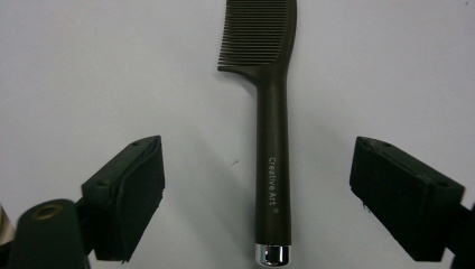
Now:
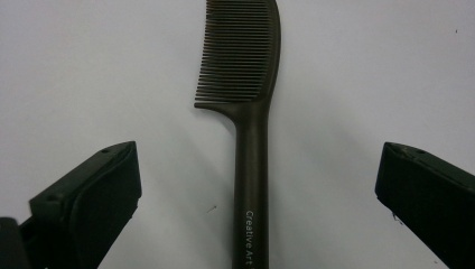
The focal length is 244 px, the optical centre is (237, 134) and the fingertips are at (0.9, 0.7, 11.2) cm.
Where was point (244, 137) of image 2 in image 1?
[265, 93]
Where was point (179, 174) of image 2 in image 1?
[204, 131]
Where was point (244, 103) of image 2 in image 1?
[264, 66]
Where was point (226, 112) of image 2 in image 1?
[247, 74]
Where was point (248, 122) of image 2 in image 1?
[268, 81]
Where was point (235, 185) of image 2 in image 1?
[257, 137]
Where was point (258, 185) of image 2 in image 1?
[279, 135]
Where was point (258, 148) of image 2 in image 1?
[278, 103]
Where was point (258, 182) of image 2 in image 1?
[279, 132]
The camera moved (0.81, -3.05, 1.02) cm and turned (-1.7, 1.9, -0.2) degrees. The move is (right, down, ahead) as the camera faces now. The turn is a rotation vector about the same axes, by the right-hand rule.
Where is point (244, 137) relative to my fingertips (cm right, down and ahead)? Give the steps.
Same point in image 1: (265, 93)
Lens distortion: small
With the camera's turn undone = (265, 93) rotated by (1.7, -1.9, 0.2) degrees = (257, 86)
Shift in y = 86 - 137 = -51 px
Pixels from centre = 86 - 134 = -48 px
Depth = (focal length * move down - pixels from centre * move ahead) / shift = (244 * (-3.05) - (-48) * 1.02) / (-51) = (-744.2 - (-48.96)) / (-51) = -695.24 / (-51) = 13.6 cm
Right of the camera = (x - centre x) * depth / focal length = (244 - 237) * 13.6 / 244 = 0.4 cm
Down from the camera = (y - centre y) * depth / focal length = (137 - 134) * 13.6 / 244 = 0.2 cm
From the fingertips = (right, down, depth) - fingertips = (0.4, 0.2, 13.6) - (0.9, 0.7, 11.2) = (-0.5, -0.5, 2.4) cm
If I closed now, would that point be between the fingertips? no
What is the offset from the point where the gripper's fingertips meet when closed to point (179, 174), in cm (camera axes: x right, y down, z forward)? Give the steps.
Same point in image 1: (204, 131)
Lens distortion: small
With the camera's turn undone = (204, 131) rotated by (1.7, -1.9, 0.2) degrees = (196, 124)
Shift in y = 124 - 174 = -50 px
Pixels from centre = 124 - 134 = -10 px
Depth = (focal length * move down - pixels from centre * move ahead) / shift = (244 * (-3.05) - (-10) * 1.02) / (-50) = (-744.2 - (-10.2)) / (-50) = -734 / (-50) = 14.7 cm
Right of the camera = (x - centre x) * depth / focal length = (179 - 237) * 14.7 / 244 = -3.5 cm
Down from the camera = (y - centre y) * depth / focal length = (174 - 134) * 14.7 / 244 = 2.4 cm
From the fingertips = (right, down, depth) - fingertips = (-3.5, 2.4, 14.7) - (0.9, 0.7, 11.2) = (-4.4, 1.7, 3.5) cm
If I closed now, would that point be between the fingertips? no
